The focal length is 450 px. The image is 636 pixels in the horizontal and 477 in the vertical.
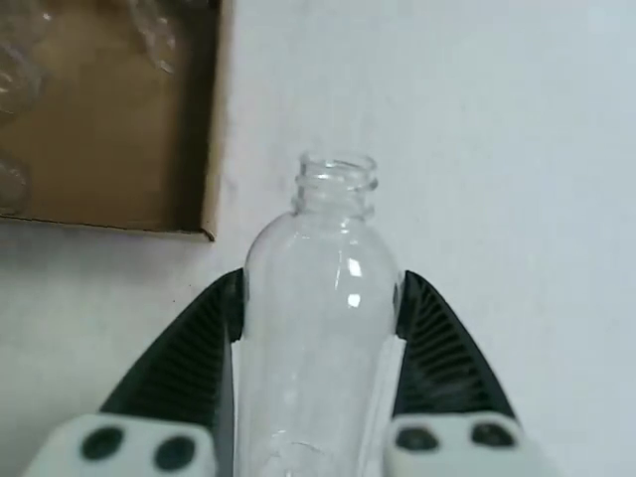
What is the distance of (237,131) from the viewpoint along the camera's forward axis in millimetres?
291

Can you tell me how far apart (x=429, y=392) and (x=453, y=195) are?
23.4cm

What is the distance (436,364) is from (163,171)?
0.23 metres

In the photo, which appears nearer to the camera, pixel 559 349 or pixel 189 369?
pixel 189 369

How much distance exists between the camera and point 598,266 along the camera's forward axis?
1.041ft

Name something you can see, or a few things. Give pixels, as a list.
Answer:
- uncapped clear bottle (327, 244)

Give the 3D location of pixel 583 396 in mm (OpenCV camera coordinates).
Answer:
(170, 105, 301)

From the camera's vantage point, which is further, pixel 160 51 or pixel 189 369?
pixel 160 51

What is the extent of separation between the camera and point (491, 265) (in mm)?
305

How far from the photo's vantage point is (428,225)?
303 millimetres

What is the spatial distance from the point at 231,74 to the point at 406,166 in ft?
0.43

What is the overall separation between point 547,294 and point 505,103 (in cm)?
13.9

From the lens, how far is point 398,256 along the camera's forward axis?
297 mm

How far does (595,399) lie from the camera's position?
0.990ft

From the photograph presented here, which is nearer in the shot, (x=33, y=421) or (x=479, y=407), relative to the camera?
(x=479, y=407)

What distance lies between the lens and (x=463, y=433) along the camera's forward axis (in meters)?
0.08

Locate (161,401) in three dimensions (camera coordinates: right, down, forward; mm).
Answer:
(-32, 32, 87)

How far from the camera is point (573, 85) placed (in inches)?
13.23
